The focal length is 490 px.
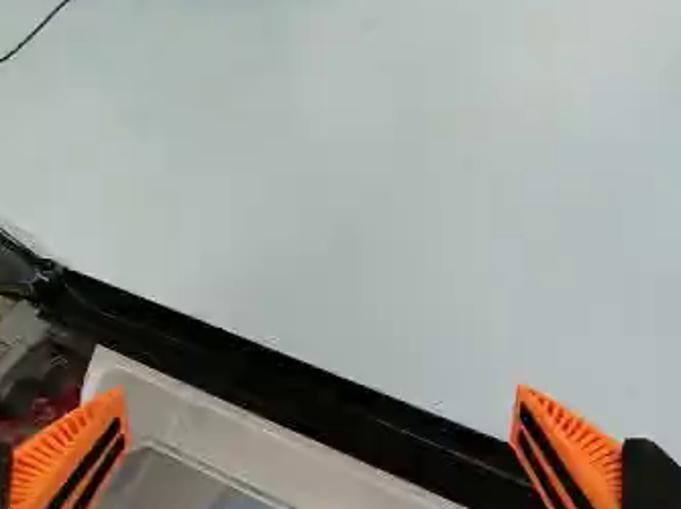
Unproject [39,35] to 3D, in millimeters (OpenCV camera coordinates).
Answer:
(-1057, -768, 1702)

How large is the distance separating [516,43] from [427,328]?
0.89 meters

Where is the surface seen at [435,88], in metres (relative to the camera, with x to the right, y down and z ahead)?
(0.261, -0.458, 1.405)

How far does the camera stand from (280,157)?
135.4 centimetres

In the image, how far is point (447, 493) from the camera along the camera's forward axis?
0.24 meters

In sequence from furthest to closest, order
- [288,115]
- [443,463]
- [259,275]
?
1. [288,115]
2. [259,275]
3. [443,463]

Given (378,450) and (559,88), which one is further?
(559,88)

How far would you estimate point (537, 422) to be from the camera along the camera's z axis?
159 mm

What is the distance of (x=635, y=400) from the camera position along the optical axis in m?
0.99

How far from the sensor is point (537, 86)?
4.507ft

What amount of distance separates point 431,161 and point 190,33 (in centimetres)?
92.7

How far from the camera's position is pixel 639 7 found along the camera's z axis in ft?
4.80

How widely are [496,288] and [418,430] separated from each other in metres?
0.92

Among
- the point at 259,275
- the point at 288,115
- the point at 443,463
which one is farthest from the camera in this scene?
the point at 288,115

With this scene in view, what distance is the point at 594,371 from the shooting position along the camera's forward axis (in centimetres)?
102.1

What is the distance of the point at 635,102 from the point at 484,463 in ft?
4.46

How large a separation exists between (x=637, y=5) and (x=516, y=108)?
50.8cm

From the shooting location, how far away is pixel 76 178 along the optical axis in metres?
1.40

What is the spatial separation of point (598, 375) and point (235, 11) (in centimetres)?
150.6

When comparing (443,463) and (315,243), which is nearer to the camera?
(443,463)

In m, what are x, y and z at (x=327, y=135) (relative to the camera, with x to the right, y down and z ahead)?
(-0.038, -0.327, 1.373)

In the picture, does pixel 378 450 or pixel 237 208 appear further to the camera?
pixel 237 208

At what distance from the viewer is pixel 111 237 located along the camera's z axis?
1293 mm
